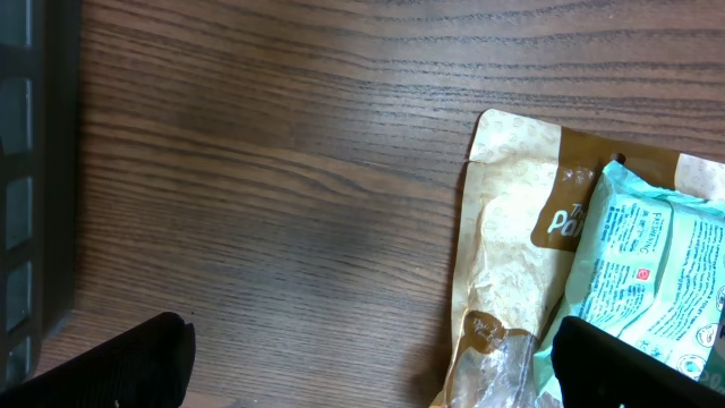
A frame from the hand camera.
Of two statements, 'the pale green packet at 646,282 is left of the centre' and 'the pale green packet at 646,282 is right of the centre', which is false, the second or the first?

the first

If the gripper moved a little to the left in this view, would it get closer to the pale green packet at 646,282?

no

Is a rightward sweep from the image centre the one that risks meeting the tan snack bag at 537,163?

yes

